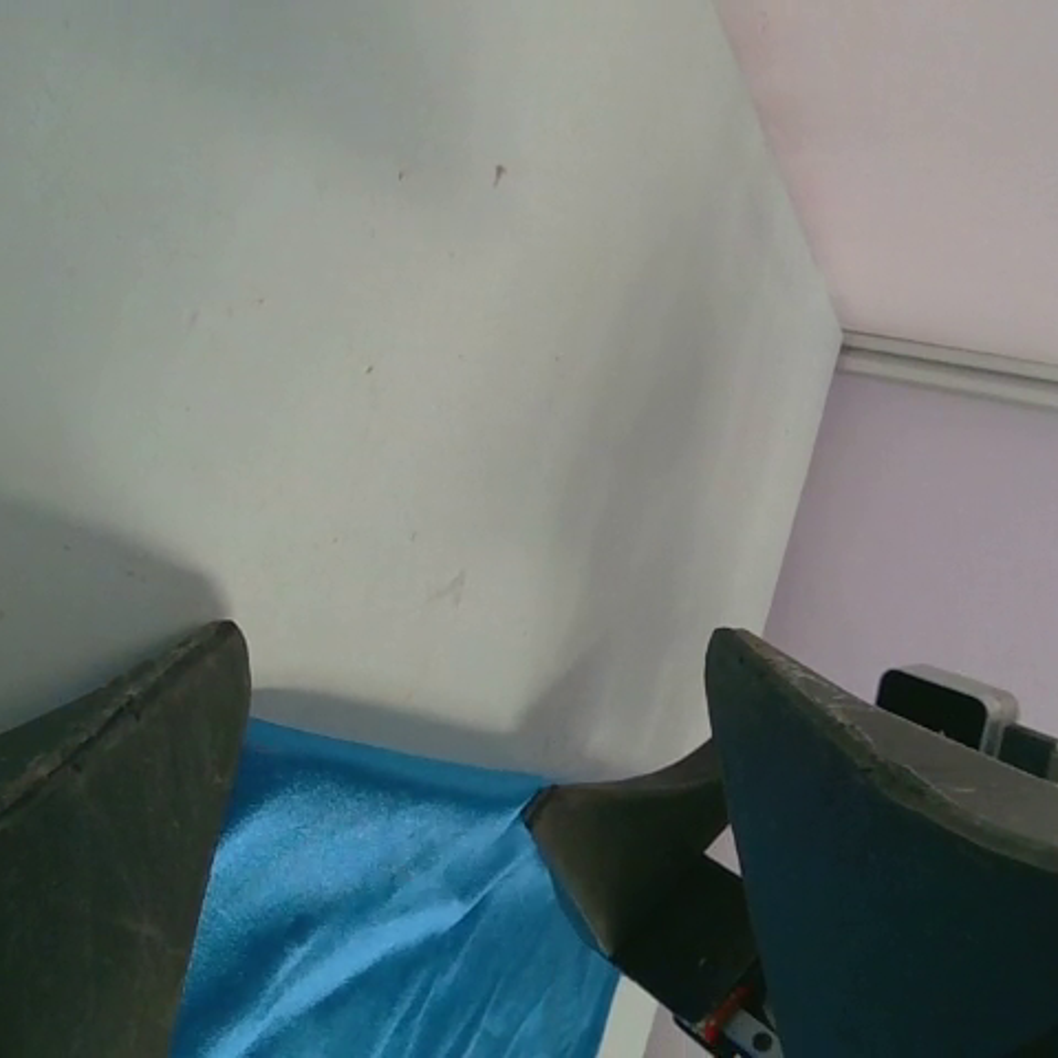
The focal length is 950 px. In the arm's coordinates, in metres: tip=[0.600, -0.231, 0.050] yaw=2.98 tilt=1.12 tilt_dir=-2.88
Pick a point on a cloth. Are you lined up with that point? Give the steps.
Cloth: at (386, 942)
Where the gripper would land if lowered vertically: (293, 593)
Gap right in the image ~ 0.019 m
Gap up in the image ~ -0.113 m
Image right, in the arm's axes = (cos(yaw), sin(yaw)) = (cos(2.98), sin(2.98)) = (-0.987, 0.161)
Image up, in the arm's axes = (-sin(yaw), cos(yaw)) = (-0.161, -0.987)
Move = gap right * image right + gap up * image up = 0.019 * (-0.987, 0.161) + (-0.113) * (-0.161, -0.987) = (-0.001, 0.115) m
Goal = tip + move = (0.600, -0.231) + (-0.001, 0.115) = (0.599, -0.116) m
Distance to move = sqrt((-0.001)**2 + 0.115**2) = 0.115 m
Lined up (within 0.02 m)? 0.115 >= 0.02, so no
